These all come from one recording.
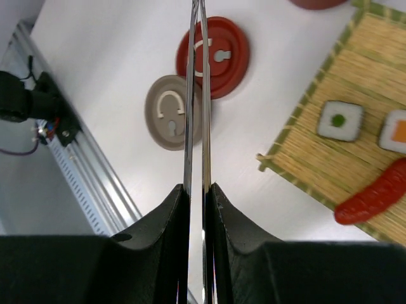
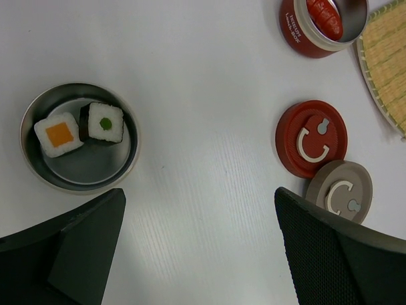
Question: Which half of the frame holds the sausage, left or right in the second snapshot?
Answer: right

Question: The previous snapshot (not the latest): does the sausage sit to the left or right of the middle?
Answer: right

